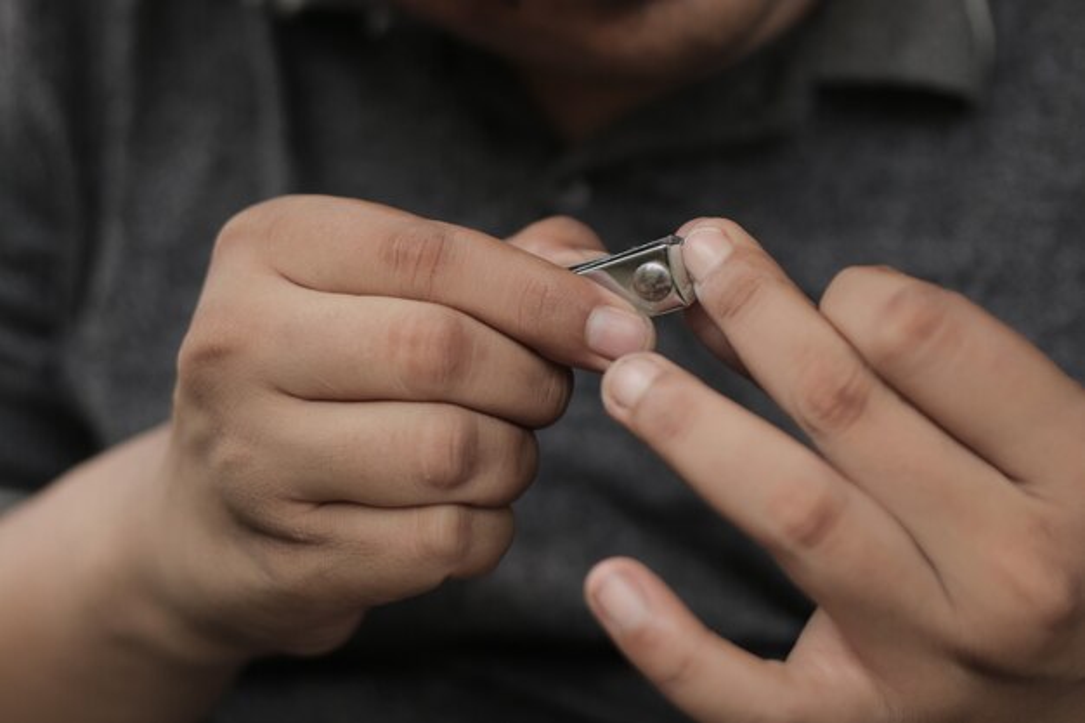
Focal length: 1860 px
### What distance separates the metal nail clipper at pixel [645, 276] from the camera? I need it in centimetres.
35.0 centimetres

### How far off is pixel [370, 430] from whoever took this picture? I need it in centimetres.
36.0 centimetres

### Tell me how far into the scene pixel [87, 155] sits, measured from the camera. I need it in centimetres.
49.7 centimetres

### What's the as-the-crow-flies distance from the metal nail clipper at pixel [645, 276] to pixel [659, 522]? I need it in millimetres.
131 millimetres

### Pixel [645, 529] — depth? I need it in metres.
0.468 metres

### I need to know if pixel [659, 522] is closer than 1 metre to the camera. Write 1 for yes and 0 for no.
1

